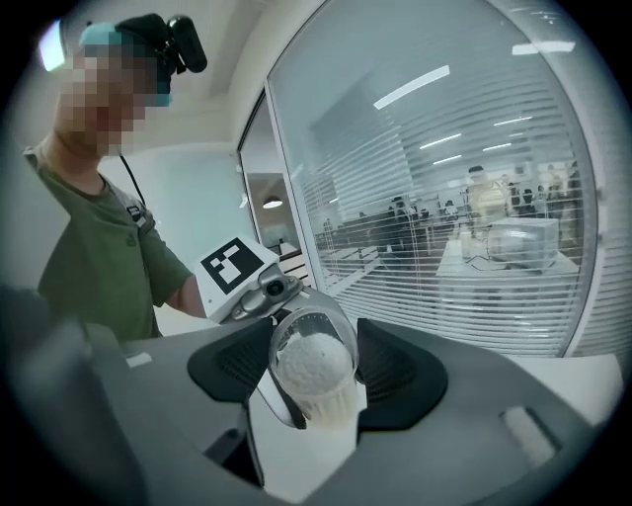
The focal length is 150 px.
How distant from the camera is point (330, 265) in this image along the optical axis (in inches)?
29.48

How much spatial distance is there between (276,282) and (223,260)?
6.3cm

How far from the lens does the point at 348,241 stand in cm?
62.3

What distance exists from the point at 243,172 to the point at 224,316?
179.7 centimetres

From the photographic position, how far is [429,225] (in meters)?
0.368

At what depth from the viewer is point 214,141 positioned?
128.1 cm

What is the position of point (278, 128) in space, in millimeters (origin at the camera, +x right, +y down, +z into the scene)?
(-230, -714, 741)

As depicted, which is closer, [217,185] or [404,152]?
[404,152]

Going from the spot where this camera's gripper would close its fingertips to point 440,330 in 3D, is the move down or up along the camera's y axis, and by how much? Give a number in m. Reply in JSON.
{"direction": "down", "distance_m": 0.223}

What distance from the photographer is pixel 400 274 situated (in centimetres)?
47.3

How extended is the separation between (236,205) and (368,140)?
1.474 meters

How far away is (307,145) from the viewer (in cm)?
63.4

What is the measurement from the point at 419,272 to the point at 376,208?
0.255 meters

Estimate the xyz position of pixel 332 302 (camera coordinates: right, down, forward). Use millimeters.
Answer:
(16, 60, 157)

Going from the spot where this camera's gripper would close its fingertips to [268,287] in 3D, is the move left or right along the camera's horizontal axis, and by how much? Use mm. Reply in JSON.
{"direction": "left", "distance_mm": 43}

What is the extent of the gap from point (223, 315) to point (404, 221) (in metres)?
0.496

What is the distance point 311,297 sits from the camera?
15.9 centimetres

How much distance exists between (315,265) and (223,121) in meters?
1.815

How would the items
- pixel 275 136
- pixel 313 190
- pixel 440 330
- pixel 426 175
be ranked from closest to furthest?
pixel 426 175, pixel 440 330, pixel 313 190, pixel 275 136

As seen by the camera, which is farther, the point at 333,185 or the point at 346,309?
the point at 346,309

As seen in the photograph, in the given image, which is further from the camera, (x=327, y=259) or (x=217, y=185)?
(x=217, y=185)

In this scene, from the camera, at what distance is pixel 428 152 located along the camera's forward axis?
30.9cm

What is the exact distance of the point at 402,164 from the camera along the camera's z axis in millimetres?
376

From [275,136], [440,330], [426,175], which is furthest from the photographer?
[275,136]

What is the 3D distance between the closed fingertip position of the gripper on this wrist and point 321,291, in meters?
0.778

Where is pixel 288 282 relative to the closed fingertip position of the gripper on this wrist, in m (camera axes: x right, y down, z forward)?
(-0.024, -0.015, 0.053)

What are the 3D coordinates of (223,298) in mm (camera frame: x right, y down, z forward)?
(-88, 48, 123)
